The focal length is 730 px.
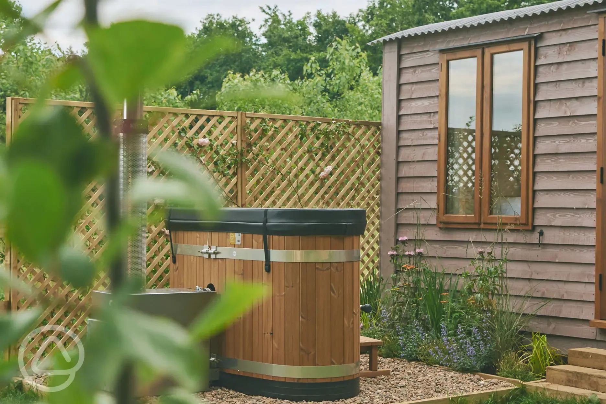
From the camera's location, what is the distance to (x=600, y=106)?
5.14 metres

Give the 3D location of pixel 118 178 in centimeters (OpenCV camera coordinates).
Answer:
(-7, -1, 27)

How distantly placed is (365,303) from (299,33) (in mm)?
18683

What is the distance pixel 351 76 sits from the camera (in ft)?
54.0

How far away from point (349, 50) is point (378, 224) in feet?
34.0

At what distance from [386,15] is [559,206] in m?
20.2

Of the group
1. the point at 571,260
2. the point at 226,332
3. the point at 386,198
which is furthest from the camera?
the point at 386,198

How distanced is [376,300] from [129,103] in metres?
6.04

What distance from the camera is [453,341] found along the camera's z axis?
520 centimetres

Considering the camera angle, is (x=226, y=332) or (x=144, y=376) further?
(x=226, y=332)

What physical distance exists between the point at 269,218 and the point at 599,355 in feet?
8.09

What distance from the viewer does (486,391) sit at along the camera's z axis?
4406 mm

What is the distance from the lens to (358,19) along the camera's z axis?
25453mm

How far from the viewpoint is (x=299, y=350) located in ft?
13.7

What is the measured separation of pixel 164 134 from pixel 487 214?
2627 mm

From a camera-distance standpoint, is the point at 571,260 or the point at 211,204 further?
the point at 571,260

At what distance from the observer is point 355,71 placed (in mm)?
16406

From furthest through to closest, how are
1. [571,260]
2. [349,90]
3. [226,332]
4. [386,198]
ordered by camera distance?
[349,90], [386,198], [571,260], [226,332]

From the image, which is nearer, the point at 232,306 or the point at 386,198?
the point at 232,306

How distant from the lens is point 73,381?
0.23 metres

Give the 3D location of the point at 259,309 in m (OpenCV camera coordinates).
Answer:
(-0.26, 0.63, 4.28)

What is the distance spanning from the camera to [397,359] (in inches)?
218

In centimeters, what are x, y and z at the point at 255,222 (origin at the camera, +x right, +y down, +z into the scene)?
(-28, 12, 422)
